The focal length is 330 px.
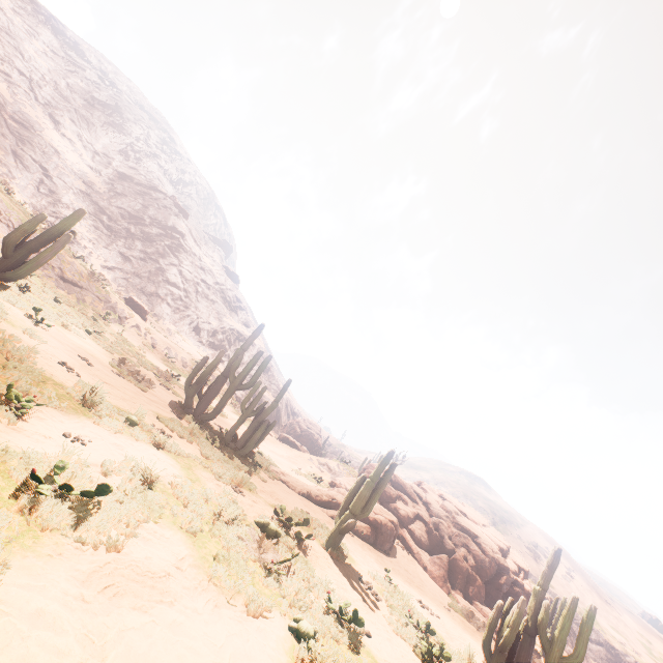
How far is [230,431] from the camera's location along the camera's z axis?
14.0m

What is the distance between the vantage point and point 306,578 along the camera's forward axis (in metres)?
6.62

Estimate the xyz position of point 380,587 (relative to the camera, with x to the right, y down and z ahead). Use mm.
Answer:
(1511, 7873, 10180)

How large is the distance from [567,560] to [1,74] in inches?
4740

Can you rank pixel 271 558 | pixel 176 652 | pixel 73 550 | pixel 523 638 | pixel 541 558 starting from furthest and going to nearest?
pixel 541 558 > pixel 523 638 > pixel 271 558 > pixel 73 550 > pixel 176 652

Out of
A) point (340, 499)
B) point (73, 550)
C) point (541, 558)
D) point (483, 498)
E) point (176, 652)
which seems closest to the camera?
point (176, 652)

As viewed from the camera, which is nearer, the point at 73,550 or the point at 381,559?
the point at 73,550

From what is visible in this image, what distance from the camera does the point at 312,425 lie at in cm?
5022

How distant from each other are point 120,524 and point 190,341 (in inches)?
1603

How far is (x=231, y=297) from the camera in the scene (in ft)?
191

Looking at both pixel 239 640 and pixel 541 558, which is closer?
pixel 239 640

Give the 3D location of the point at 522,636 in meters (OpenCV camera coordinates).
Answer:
(4.92, 7.85, 8.53)

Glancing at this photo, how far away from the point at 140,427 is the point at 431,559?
1748 cm

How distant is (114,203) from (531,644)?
5813cm

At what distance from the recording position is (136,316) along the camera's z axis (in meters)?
27.1

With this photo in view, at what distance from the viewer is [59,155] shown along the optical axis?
41.4m

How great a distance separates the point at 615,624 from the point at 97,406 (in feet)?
270

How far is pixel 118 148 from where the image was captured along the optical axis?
200 ft

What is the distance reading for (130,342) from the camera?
23078 mm

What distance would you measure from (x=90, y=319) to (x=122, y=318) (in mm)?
5083

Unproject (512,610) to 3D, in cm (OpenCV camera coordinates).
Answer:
(466, 720, 855)

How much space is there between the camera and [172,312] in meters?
42.3

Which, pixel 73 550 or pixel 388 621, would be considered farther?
pixel 388 621
